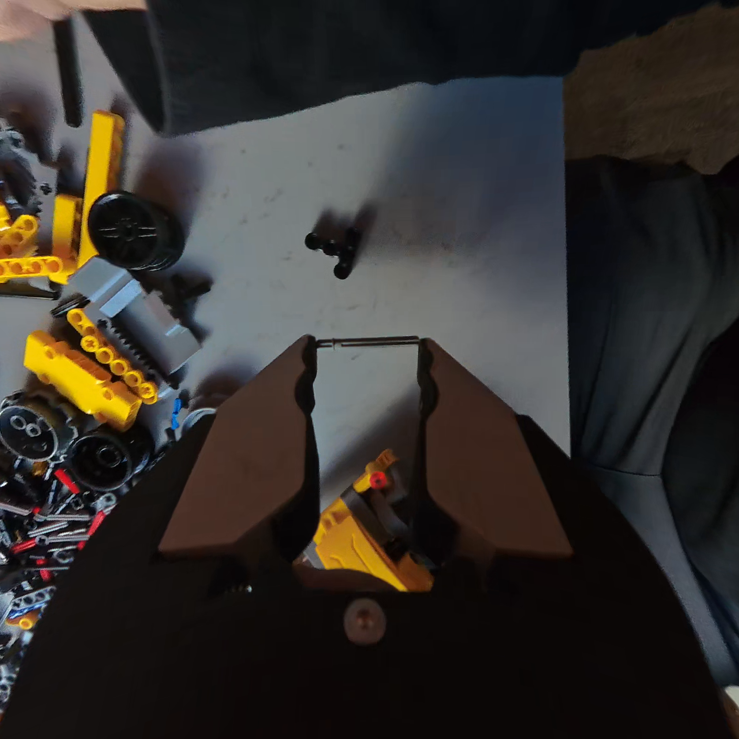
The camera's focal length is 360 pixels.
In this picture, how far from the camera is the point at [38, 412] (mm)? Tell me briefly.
165 mm or so.
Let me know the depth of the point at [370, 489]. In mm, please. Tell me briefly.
About 171 mm.
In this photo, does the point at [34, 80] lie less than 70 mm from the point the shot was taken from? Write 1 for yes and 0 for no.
0
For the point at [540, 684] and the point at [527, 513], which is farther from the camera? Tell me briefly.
the point at [527, 513]
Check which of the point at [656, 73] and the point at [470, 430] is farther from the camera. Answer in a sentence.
The point at [656, 73] is further away.
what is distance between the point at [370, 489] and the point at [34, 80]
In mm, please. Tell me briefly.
Estimated: 230 mm.
